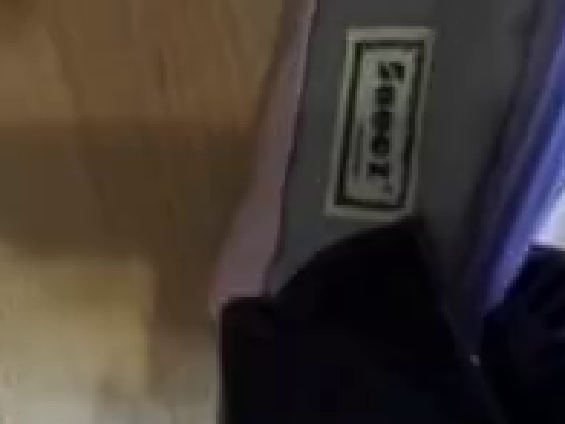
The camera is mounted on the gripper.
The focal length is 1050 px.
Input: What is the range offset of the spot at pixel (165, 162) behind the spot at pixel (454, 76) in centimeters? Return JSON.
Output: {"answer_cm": 7.4}
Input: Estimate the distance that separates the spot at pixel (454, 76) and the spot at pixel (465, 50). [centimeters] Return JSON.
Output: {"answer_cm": 0.5}
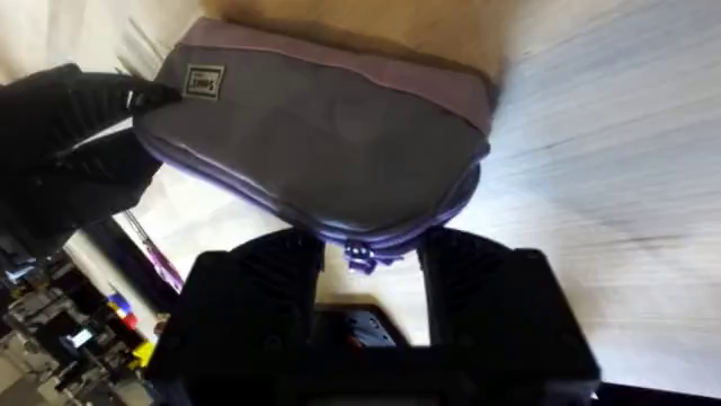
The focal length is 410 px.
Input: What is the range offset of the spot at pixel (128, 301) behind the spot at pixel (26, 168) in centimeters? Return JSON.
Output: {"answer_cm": 124.4}
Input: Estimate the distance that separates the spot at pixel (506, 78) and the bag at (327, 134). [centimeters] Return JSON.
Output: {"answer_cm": 9.3}
